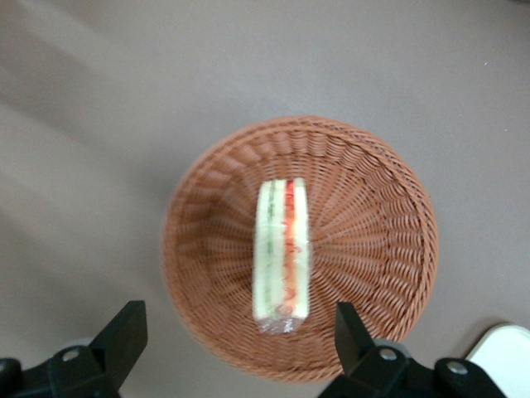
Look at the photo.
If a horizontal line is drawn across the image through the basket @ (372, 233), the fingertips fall below it.
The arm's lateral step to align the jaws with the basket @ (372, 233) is 135 millimetres right.
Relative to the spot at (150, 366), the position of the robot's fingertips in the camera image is higher.
